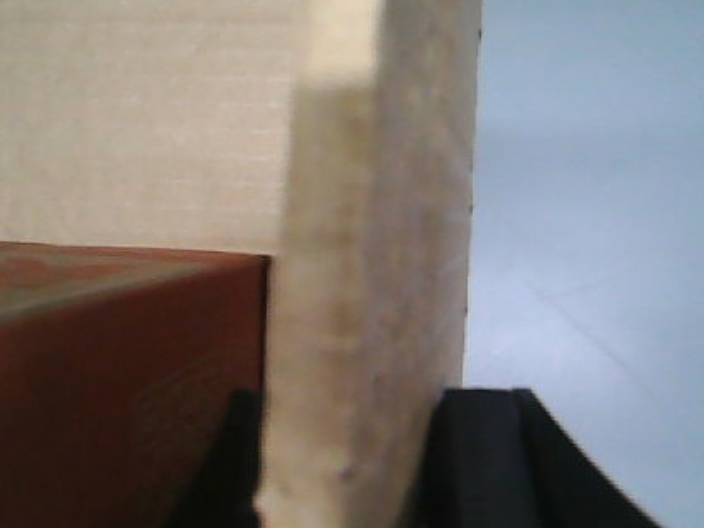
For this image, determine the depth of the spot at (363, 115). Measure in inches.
About 2.8 in.
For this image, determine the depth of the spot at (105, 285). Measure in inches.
About 4.8 in.
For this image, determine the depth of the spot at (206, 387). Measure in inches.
About 7.2 in.
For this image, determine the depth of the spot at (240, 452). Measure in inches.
About 4.1 in.
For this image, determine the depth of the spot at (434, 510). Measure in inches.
About 4.0 in.
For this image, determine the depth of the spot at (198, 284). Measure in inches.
About 6.6 in.
